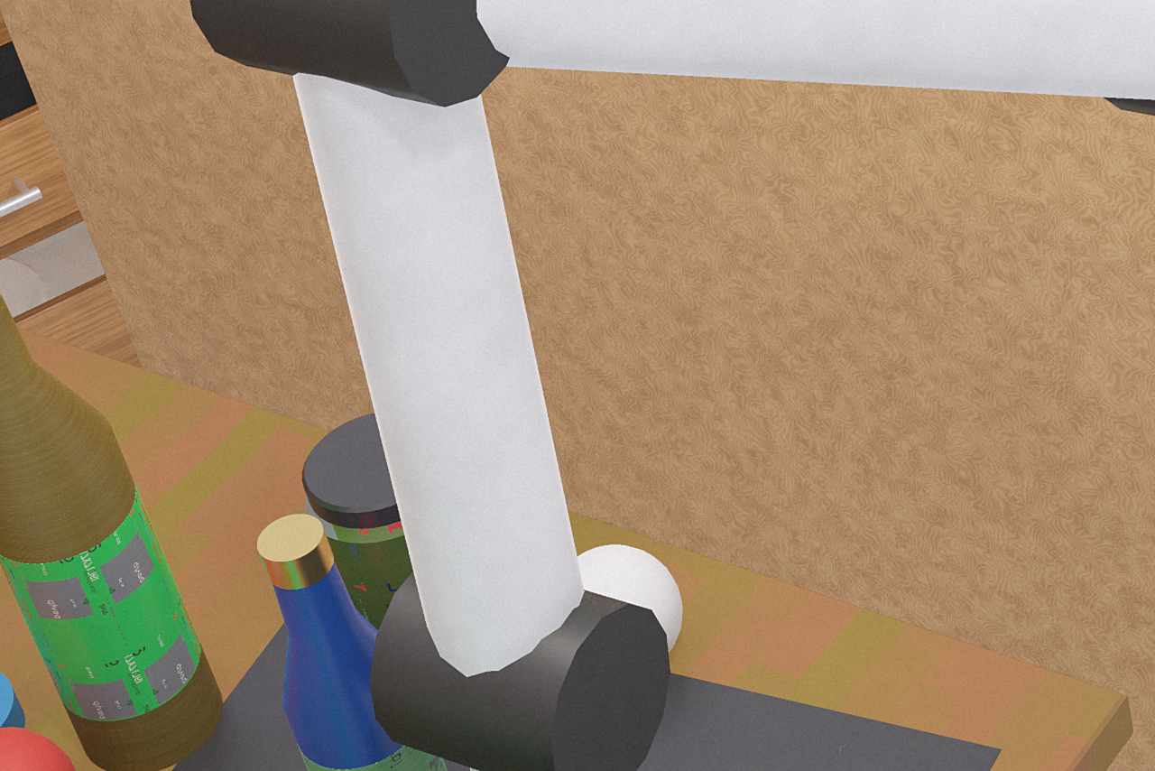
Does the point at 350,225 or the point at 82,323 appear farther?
the point at 82,323

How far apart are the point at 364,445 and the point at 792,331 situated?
504 millimetres

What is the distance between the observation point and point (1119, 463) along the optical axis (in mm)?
2041

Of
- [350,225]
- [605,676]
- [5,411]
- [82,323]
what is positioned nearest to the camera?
[350,225]

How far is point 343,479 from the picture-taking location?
1.70m

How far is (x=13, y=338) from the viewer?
156.7 cm

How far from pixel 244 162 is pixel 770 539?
1.530 ft

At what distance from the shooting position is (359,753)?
4.936 ft

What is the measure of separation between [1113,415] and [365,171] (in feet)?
2.83

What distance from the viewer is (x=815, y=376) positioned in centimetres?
216.8

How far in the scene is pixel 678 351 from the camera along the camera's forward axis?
2.24 meters

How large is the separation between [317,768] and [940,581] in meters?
0.80

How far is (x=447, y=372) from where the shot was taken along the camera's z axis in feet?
4.30

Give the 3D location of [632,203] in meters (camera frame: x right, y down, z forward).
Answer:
(0.035, -0.117, 2.166)

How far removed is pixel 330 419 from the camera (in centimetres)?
256.9

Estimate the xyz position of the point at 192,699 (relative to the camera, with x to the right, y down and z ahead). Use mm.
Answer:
(-195, 159, 1698)

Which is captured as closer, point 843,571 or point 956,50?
point 956,50
